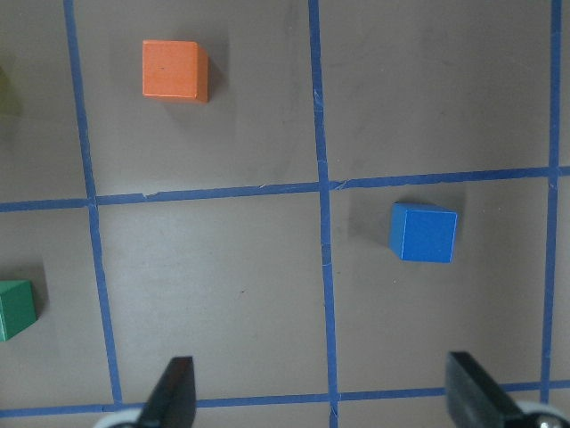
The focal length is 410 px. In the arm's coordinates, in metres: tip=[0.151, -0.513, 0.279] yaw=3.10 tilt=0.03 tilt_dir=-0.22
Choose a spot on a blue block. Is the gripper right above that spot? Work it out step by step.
Blue block: at (422, 234)
Spot straight below the gripper: (305, 245)
Offset right in the picture ~ 0.108 m
Offset up in the picture ~ 0.018 m
Picture right, in the arm's axes = (cos(yaw), sin(yaw)) = (cos(3.10), sin(3.10)) = (-0.999, 0.042)
Picture up, in the arm's axes = (-sin(yaw), cos(yaw)) = (-0.042, -0.999)
Move = offset right * picture right + offset up * picture up = 0.108 * (-0.999, 0.042) + 0.018 * (-0.042, -0.999) = (-0.109, -0.013) m
Target = tip + move = (0.151, -0.513) + (-0.109, -0.013) = (0.042, -0.526) m
Distance to move = sqrt((-0.109)**2 + (-0.013)**2) = 0.110 m
Lined up (within 0.02 m)? 0.110 >= 0.02, so no
